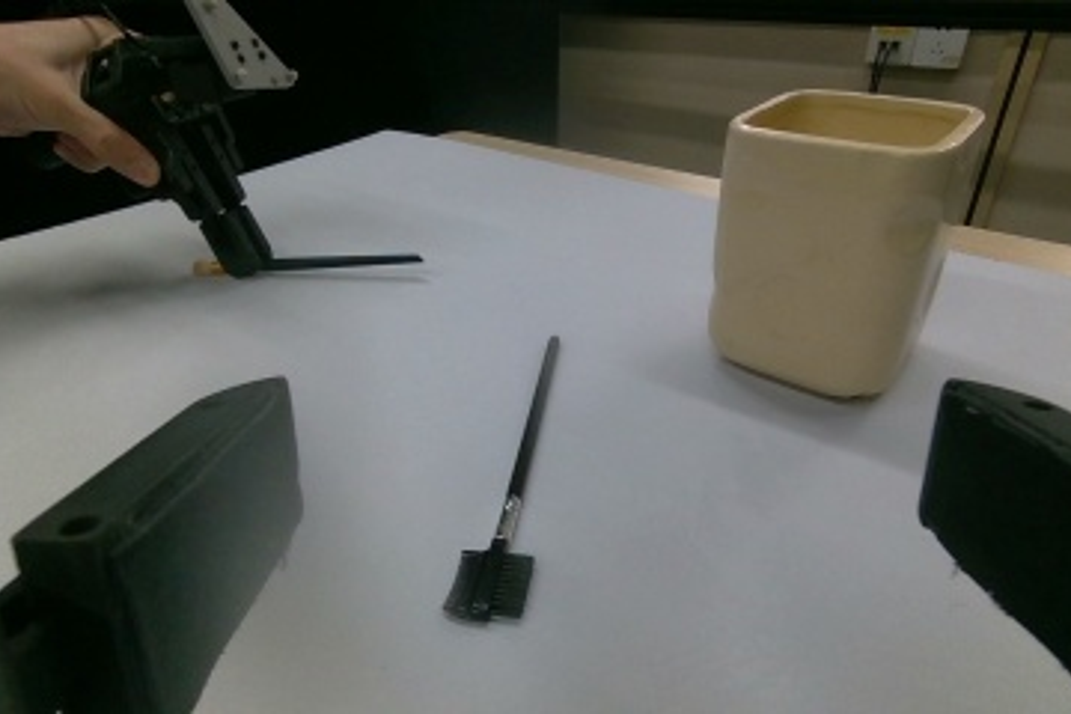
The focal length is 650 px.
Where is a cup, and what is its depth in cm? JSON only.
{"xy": [846, 168], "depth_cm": 22.6}
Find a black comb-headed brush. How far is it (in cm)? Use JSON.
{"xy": [495, 572], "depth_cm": 21.0}
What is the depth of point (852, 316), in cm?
24.9
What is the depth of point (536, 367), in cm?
31.4
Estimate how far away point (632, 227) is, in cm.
45.3
